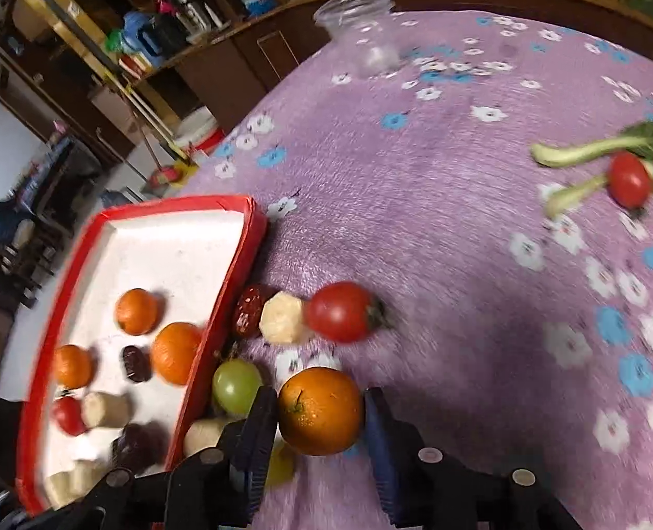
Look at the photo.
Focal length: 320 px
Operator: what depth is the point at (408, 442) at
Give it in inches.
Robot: I'd say 3.2 inches.
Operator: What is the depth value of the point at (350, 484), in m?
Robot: 0.114 metres, roughly.
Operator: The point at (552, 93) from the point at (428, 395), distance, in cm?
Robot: The distance is about 26.7 centimetres.
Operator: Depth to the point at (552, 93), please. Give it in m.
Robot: That's 0.195 metres.
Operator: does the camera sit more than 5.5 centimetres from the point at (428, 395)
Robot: yes
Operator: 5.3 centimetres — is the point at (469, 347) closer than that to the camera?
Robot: no
